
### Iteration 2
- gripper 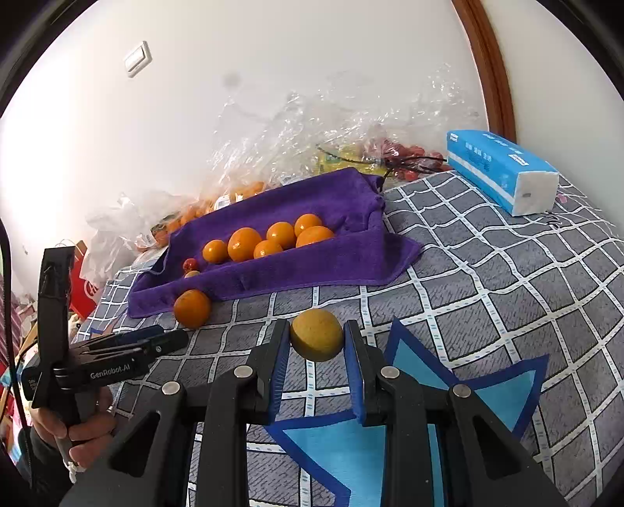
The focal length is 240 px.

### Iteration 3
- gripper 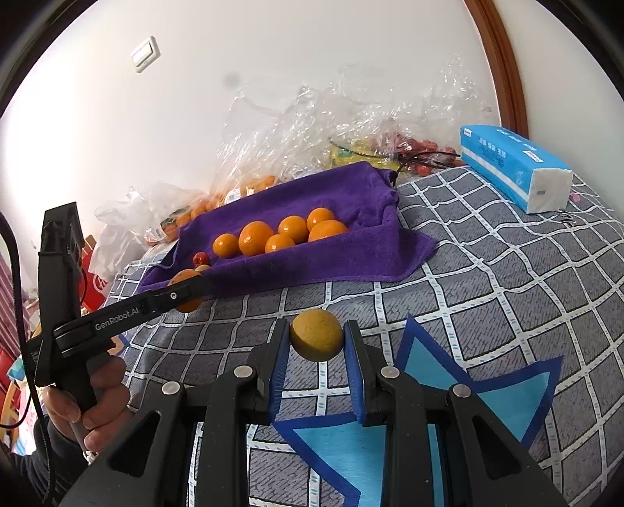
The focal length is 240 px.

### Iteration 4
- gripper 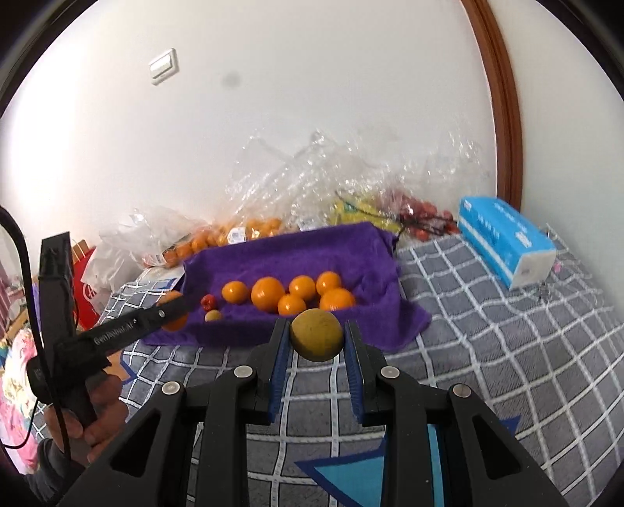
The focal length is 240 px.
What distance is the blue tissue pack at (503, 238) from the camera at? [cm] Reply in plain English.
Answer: The camera is 22.9 centimeters from the blue tissue pack at (503, 238).
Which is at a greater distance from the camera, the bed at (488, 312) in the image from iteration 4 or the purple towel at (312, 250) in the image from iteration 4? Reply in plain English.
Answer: The purple towel is further away.
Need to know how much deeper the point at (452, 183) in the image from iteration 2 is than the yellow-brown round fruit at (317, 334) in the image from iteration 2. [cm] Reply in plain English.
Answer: Just about 16.1 centimeters.
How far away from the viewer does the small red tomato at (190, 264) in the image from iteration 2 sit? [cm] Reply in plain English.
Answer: Its depth is about 30.0 centimeters.
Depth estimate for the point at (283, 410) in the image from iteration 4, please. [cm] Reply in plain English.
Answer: Around 18.2 centimeters.
